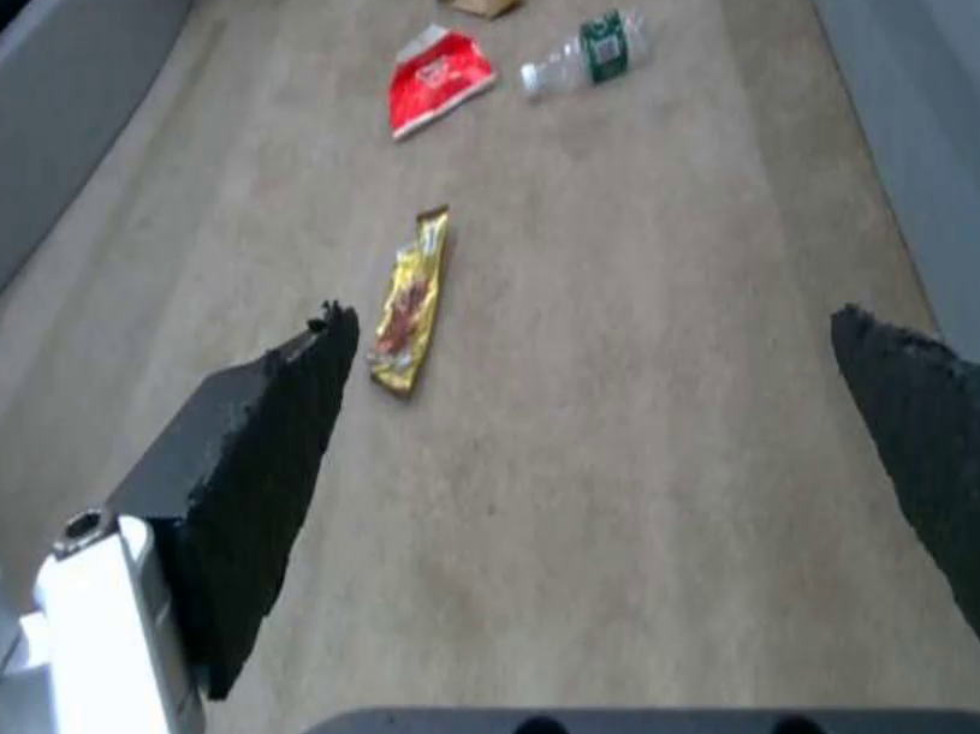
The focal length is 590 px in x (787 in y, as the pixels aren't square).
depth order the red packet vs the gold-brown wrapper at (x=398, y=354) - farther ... the red packet
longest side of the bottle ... 0.175 m
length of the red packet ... 0.143 m
